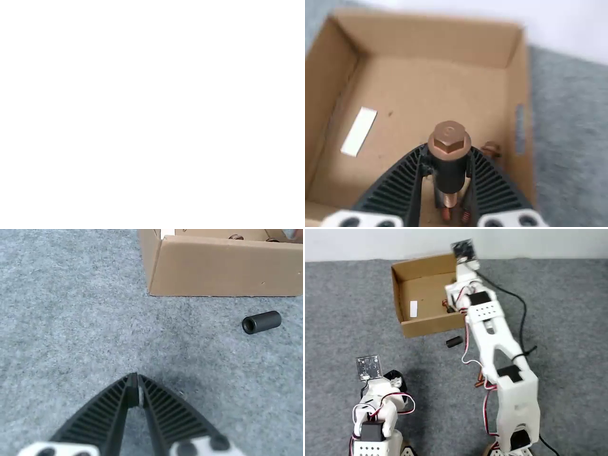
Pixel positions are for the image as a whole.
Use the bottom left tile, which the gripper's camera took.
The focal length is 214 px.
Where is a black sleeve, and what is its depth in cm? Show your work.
Location: (261, 321)
Opposite edges: (242, 327), (280, 316)
Size in the image = √((280 − 242)² + (327 − 316)²) = 40 px
Real size ≈ 4.0 cm
Distance = focal length × real size / size in the image = 214 × 4.0 / 40 = 21.4 cm
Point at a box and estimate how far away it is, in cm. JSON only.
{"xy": [227, 264], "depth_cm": 19.6}
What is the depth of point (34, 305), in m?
0.195
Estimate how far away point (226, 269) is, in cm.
20.1
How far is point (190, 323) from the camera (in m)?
0.214
